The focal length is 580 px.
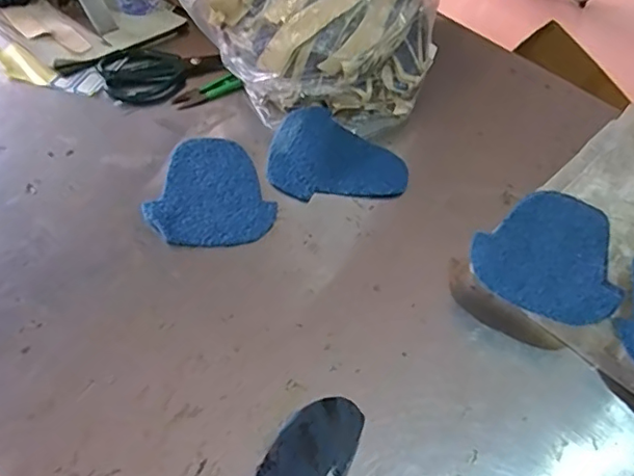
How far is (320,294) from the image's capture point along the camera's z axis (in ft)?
1.755

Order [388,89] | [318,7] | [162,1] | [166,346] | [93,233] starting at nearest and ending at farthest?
1. [166,346]
2. [93,233]
3. [318,7]
4. [388,89]
5. [162,1]

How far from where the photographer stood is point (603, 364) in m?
0.498

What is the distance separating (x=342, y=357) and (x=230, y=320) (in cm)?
10.3

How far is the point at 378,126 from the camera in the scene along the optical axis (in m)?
0.724

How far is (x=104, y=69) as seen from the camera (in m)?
0.753

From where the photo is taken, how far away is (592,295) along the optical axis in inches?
19.79

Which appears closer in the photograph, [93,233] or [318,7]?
[93,233]

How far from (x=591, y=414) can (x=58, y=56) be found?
733 millimetres

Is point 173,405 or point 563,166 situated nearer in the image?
point 173,405

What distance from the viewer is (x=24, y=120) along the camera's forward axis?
68.3 centimetres

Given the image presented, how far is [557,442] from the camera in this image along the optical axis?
1.494 ft

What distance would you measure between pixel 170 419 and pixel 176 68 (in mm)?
473

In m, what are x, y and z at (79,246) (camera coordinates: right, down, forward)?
(-0.226, 0.008, 0.552)

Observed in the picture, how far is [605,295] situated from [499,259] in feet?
0.306

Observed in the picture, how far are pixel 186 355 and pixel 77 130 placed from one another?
1.121 ft

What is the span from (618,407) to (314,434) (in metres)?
0.357

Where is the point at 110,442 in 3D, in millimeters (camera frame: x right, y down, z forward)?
(-152, 151, 428)

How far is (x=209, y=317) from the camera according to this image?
20.09 inches

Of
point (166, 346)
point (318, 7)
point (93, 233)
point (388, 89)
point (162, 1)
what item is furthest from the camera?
point (162, 1)

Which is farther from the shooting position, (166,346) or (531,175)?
(531,175)

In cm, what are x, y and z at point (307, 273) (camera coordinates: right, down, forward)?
(-0.9, 3.4, 55.0)

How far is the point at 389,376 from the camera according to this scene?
48.5 cm
